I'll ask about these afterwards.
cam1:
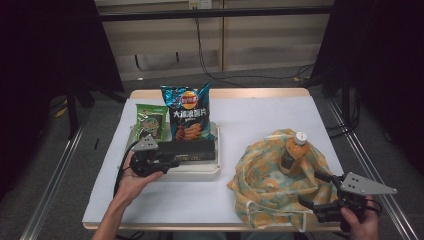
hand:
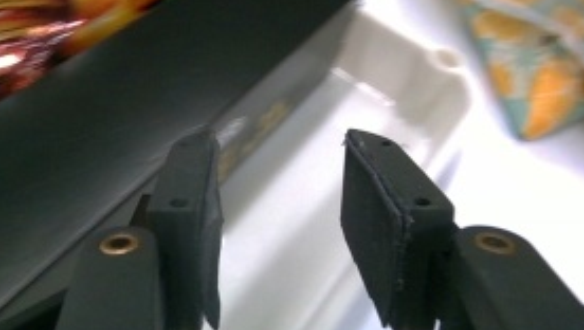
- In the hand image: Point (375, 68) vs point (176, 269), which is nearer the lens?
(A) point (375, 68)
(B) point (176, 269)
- B
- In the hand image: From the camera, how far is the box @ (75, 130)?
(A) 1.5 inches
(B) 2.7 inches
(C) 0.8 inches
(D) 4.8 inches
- D
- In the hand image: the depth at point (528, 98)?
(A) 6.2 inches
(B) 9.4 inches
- B
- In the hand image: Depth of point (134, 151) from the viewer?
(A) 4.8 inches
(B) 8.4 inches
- A
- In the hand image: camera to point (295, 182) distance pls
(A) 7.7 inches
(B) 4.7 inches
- A
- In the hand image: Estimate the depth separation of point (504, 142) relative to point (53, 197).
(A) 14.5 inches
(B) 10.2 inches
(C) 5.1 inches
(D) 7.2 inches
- C
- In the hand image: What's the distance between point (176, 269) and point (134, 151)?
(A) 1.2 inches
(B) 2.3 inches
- B
